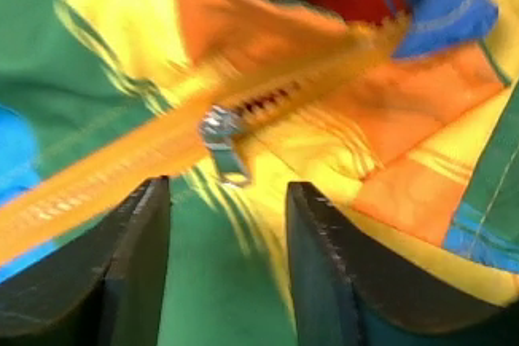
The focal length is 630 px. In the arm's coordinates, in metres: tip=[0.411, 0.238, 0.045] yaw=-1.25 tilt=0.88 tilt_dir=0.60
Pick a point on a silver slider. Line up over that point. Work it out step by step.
Silver slider: pixel (225, 137)
Where the gripper would land: (246, 184)
Error right in the picture ~ -0.003 m
Error up in the picture ~ 0.013 m
Picture right, in the arm's axes = (cos(yaw), sin(yaw)) = (cos(-1.25), sin(-1.25)) = (0.315, -0.949)
Picture up, in the arm's axes = (-sin(yaw), cos(yaw)) = (0.949, 0.315)
Move = error right * picture right + error up * picture up = -0.003 * (0.315, -0.949) + 0.013 * (0.949, 0.315) = (0.011, 0.007) m
New position = tip + move = (0.411, 0.238) + (0.011, 0.007) = (0.422, 0.245) m
Length of the move = sqrt(0.011**2 + 0.007**2) = 0.013 m
Lined up to begin with (within 0.02 m)? 0.013 < 0.02, so yes
